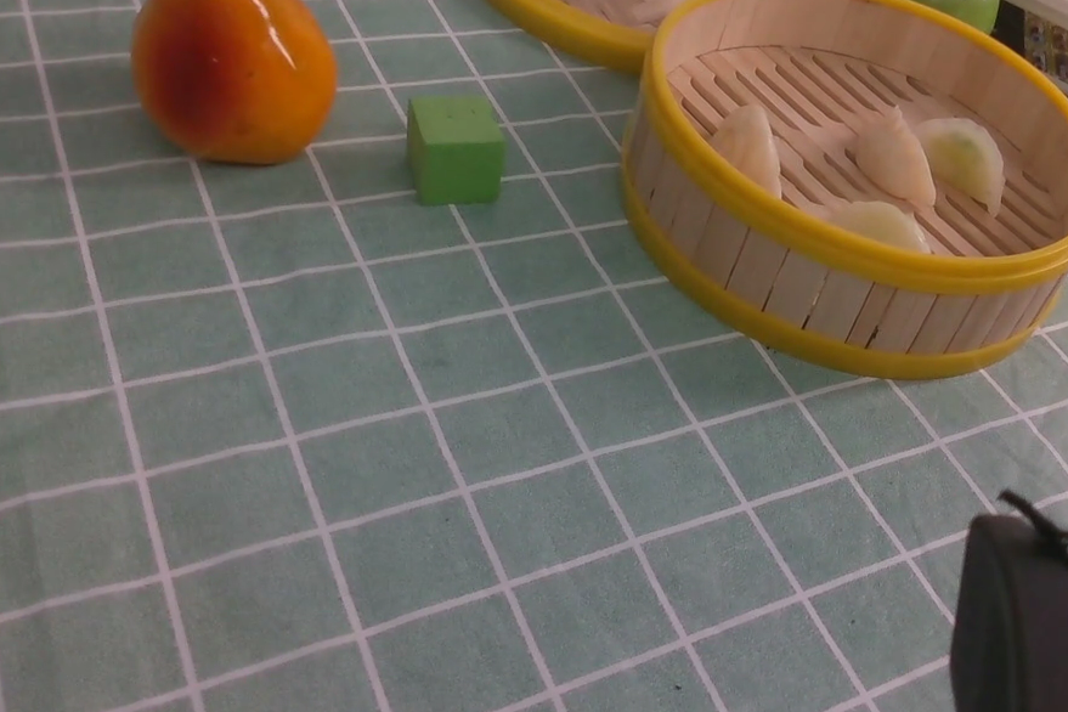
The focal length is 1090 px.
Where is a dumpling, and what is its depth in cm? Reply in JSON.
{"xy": [960, 146], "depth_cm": 54.2}
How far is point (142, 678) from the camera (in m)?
0.318
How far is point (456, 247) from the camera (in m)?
0.475
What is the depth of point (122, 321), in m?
0.404
